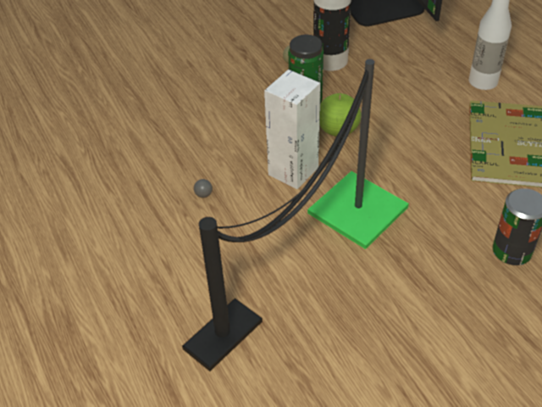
A straight line from the book at pixel (511, 144) to the box at pixel (292, 128) would be forty-four centimetres long.
From the camera's viewpoint, the farther of the can at pixel (520, 226) and the book at pixel (511, 144) is the book.
Of the box at pixel (292, 128) and pixel (378, 19), the camera is farther from pixel (378, 19).
Seen from the camera, pixel (212, 338) lies at a depth of one hundred fourteen centimetres.
Straight-line distance, the can at pixel (520, 226) to pixel (64, 214): seventy-eight centimetres.
